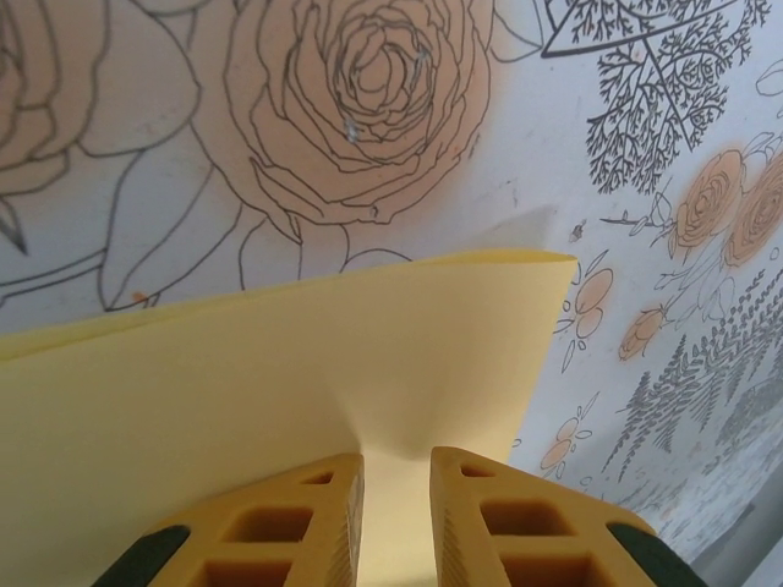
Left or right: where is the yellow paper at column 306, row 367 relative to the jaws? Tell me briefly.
From what I can see, left.
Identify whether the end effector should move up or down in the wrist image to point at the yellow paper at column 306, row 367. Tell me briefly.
Up, in its own frame.
